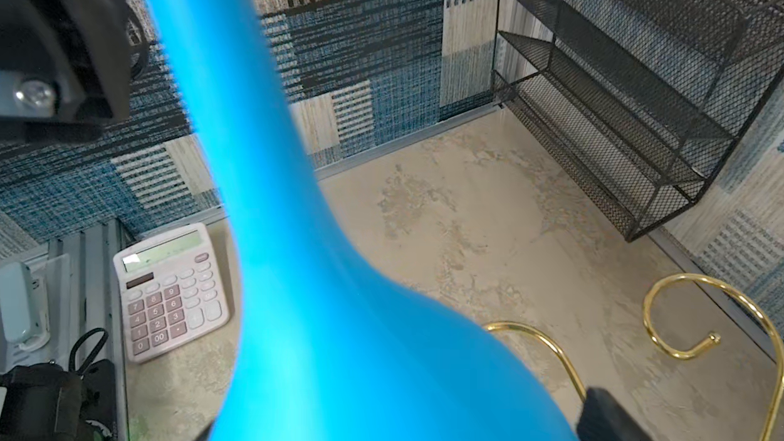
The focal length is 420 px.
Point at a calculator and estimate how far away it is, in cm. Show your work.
Pixel: (168, 275)
Edges: (149, 238), (183, 343)
Apparent size = √((183 − 149)² + (343 − 238)²) = 110 px
Physical size ≈ 15.1 cm
Depth = focal length × physical size / apparent size = 420 × 15.1 / 110 = 57.7 cm
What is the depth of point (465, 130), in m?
0.78
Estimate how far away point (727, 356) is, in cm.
52.3
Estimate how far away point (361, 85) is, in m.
0.72
